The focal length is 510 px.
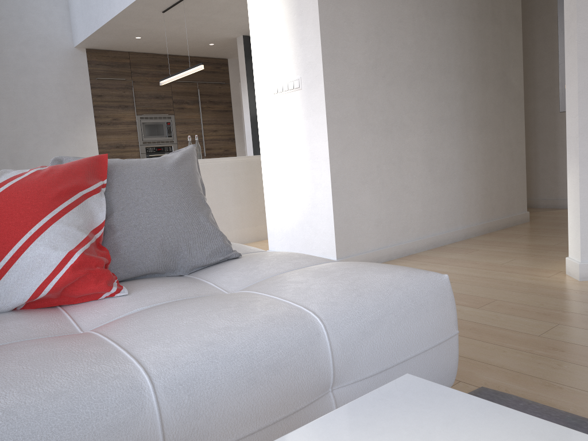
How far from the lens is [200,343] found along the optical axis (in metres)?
1.01

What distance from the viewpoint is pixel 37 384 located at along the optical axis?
2.80 ft

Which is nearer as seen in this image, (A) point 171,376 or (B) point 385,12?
(A) point 171,376

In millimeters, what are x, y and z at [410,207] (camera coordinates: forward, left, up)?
(3798, -872, 96)

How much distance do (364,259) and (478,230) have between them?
4.65 feet

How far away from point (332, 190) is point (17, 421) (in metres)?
2.65

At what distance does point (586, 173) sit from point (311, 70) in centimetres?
171

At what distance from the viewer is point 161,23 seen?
237 inches

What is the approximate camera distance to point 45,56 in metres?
6.58

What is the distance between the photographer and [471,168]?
428cm

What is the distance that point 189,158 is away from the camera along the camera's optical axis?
1832 mm

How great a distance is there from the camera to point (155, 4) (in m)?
5.31

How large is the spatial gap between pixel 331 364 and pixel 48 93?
263 inches

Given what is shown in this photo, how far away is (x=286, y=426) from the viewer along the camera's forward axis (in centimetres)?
107

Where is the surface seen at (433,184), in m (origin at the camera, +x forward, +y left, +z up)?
(3.96, -1.08, 0.28)

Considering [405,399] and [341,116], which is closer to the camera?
[405,399]

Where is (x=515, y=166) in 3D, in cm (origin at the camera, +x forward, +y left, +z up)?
(475, -207, 51)

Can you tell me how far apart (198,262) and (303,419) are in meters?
0.73

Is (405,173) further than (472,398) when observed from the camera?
Yes

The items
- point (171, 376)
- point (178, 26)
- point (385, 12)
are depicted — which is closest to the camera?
point (171, 376)

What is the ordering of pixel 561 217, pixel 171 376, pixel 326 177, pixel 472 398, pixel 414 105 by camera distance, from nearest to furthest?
pixel 472 398 → pixel 171 376 → pixel 326 177 → pixel 414 105 → pixel 561 217

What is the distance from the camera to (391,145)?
3.63 meters

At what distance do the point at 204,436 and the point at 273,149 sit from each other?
2905 millimetres
